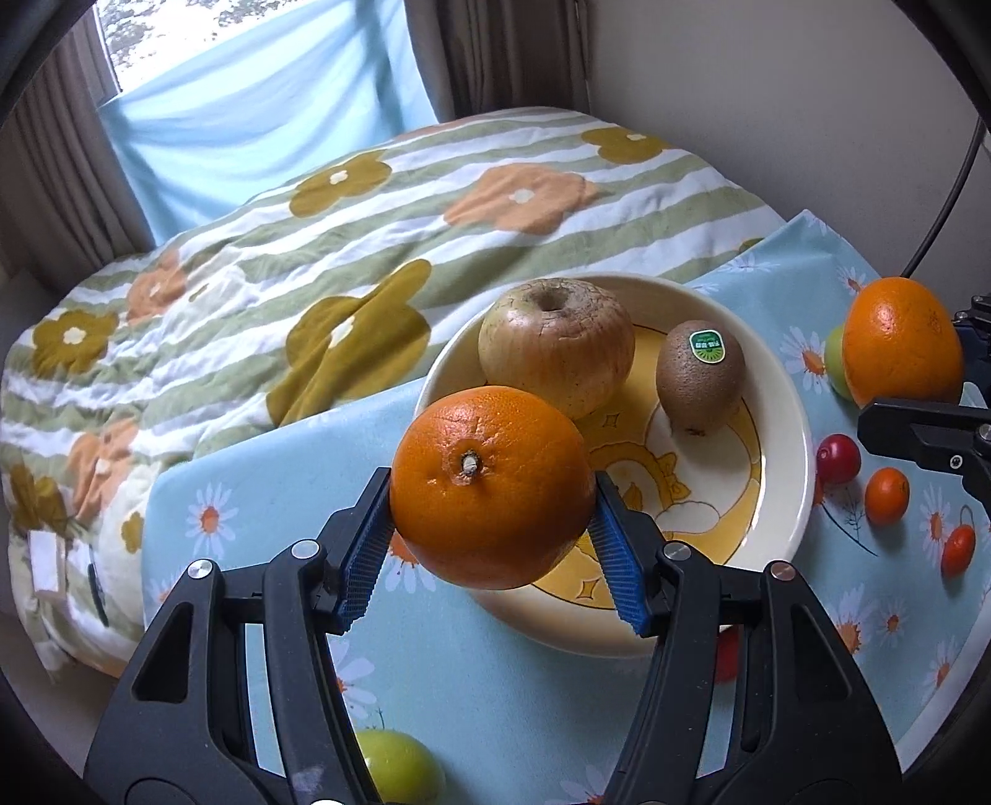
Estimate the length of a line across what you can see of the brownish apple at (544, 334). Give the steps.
Actual size ≈ 7.0 cm
Endpoints: (487, 311), (630, 371)
Size in pixels = √((630 − 487)² + (371 − 311)²) = 155 px
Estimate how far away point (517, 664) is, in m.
0.14
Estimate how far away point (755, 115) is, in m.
0.57
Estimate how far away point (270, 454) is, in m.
0.21
